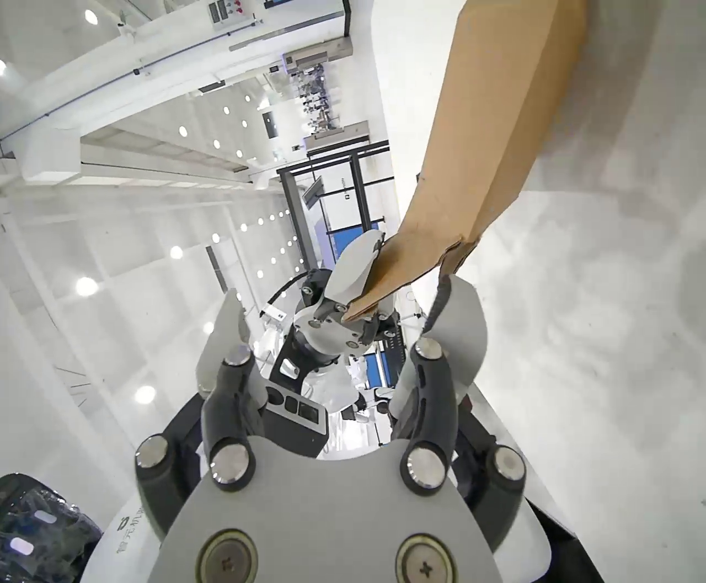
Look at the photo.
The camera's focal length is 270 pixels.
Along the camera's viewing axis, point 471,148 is 5.0 in out.
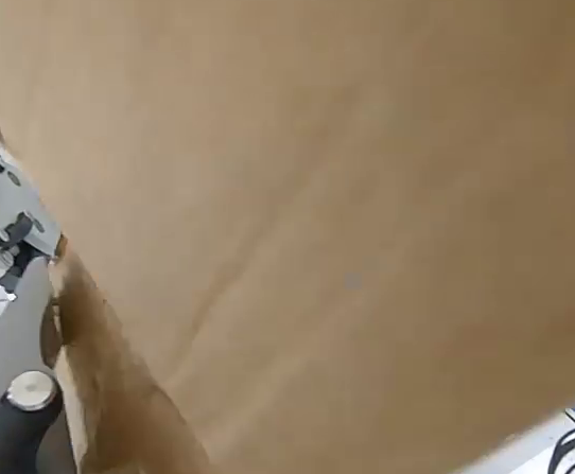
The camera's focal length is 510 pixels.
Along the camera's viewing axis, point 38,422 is 3.1 in out.
